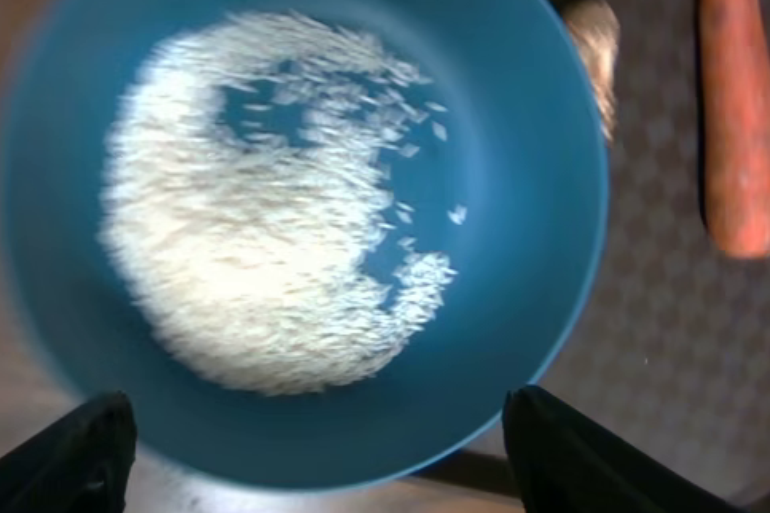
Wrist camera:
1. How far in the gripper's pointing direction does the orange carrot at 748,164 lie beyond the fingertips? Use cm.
13.2 centimeters
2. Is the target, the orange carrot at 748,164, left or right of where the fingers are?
right
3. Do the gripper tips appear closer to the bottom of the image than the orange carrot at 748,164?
yes
